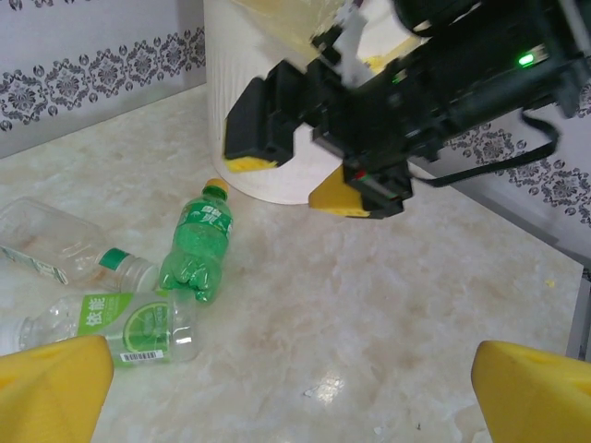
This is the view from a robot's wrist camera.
Operator: Quick check: how far is the green bottle seen at (198, 245) from the bin seen at (242, 65)?
Options: 13.4 inches | 7.5 inches
Robot: 7.5 inches
Operator: How far is the spot at (576, 230) from me, looking through this camera?
Options: 57.4 inches | 14.1 inches | 36.0 inches | 22.5 inches
Robot: 22.5 inches
Operator: camera to the green bottle seen at (198, 245) distance pls
Options: 8.8 inches | 14.8 inches
Robot: 14.8 inches
